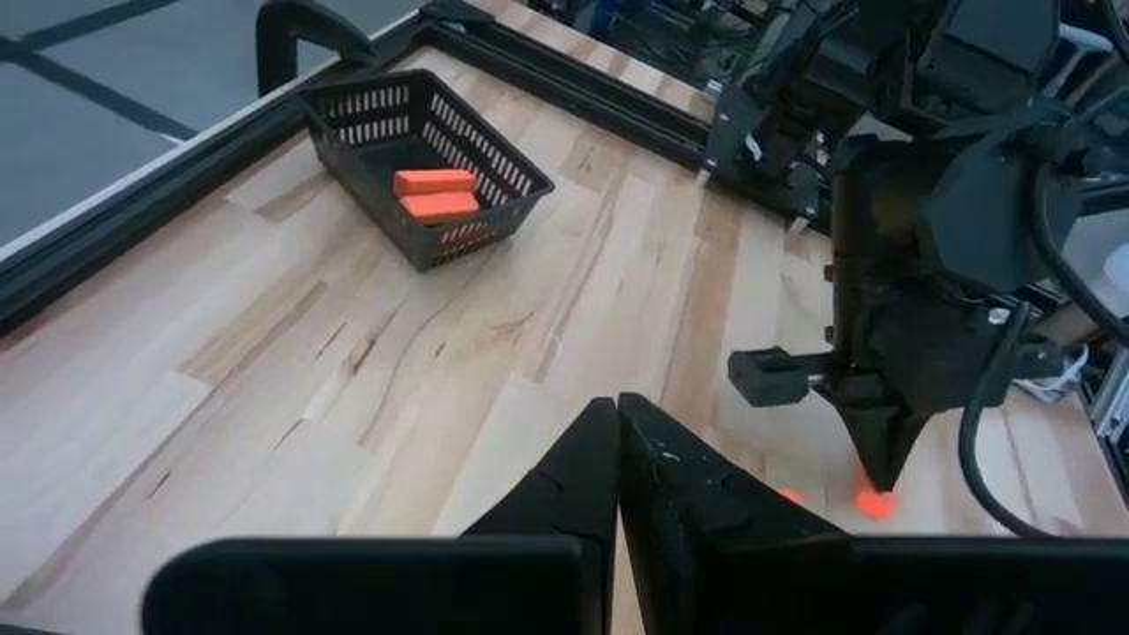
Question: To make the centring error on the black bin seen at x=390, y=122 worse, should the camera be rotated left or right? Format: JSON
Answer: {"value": "right"}

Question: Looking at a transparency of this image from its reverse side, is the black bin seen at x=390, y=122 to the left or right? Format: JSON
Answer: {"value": "right"}

